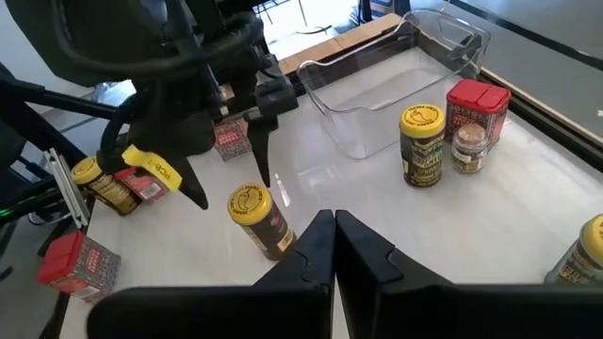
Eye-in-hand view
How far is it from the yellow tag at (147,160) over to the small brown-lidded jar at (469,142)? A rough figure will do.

14 inches

